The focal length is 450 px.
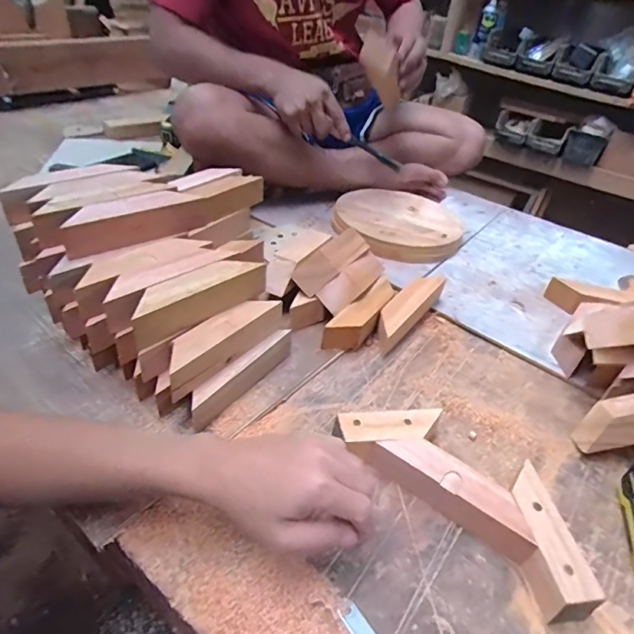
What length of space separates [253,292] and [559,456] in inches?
15.56

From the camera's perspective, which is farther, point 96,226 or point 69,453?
point 96,226

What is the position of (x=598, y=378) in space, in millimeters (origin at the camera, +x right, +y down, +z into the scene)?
(364, 79, 586)

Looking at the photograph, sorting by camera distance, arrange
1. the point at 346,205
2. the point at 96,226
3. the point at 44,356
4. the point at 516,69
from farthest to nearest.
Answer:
the point at 516,69
the point at 346,205
the point at 44,356
the point at 96,226

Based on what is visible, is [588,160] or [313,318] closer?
[313,318]

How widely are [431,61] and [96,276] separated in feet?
6.64

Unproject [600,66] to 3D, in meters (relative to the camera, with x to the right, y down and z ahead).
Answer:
(1.049, -0.927, 1.674)

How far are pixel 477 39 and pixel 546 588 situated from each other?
2083 millimetres

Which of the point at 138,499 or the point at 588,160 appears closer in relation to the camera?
the point at 138,499

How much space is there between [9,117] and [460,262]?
1.36 m

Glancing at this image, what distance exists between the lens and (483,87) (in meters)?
1.95

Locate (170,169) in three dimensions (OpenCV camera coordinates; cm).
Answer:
(-30.4, -30.8, 94.2)

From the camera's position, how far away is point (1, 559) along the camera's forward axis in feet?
4.02

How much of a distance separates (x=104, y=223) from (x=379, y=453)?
0.38 m

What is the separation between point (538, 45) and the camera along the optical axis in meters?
1.78

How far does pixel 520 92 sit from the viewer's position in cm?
183.1

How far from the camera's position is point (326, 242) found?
643mm

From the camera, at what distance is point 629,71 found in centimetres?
164.1

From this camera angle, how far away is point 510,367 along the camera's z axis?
0.62m

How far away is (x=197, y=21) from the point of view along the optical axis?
904 millimetres

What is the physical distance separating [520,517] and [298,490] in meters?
0.22

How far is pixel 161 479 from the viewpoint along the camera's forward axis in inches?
13.66

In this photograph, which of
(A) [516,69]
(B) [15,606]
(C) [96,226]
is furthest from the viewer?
(A) [516,69]
